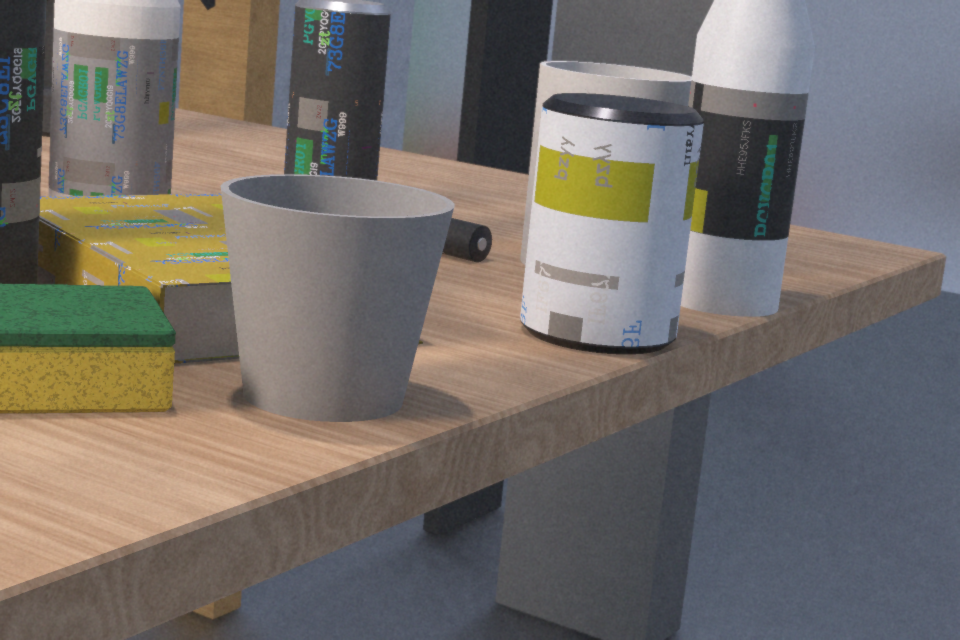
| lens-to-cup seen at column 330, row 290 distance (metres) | 0.593 |
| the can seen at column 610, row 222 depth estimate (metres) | 0.734 |
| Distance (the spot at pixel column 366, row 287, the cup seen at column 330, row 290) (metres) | 0.013 |
